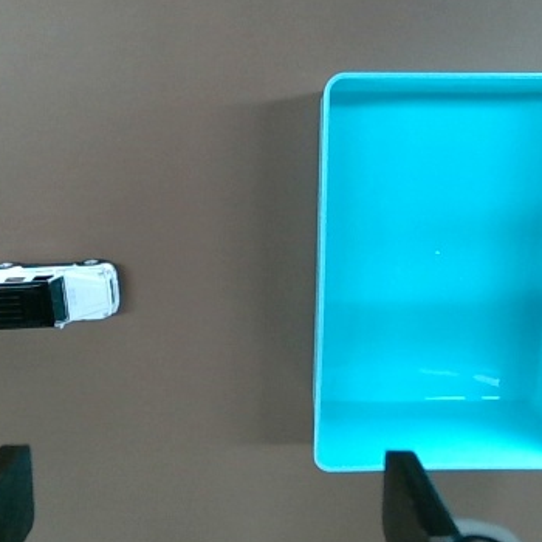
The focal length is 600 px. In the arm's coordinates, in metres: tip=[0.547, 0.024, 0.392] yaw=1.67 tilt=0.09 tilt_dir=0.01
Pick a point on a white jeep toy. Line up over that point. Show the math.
White jeep toy: at (10, 295)
Spot straight below the gripper: (240, 219)
Gap right in the image ≈ -0.197 m
Gap up in the image ≈ -0.056 m
Image right, in the arm's axes = (cos(yaw), sin(yaw)) = (cos(1.67), sin(1.67)) = (-0.099, 0.995)
Image up, in the arm's axes = (-sin(yaw), cos(yaw)) = (-0.995, -0.099)
Move = gap right · image right + gap up · image up = -0.197 · (-0.099, 0.995) + (-0.056) · (-0.995, -0.099) = (0.075, -0.190) m
Target = tip + move = (0.547, 0.024) + (0.075, -0.190) = (0.622, -0.166) m
Distance to move = √(0.075² + (-0.190)²) = 0.204 m
Already lined up (within 0.02 m)? 0.204 ≥ 0.02, so no
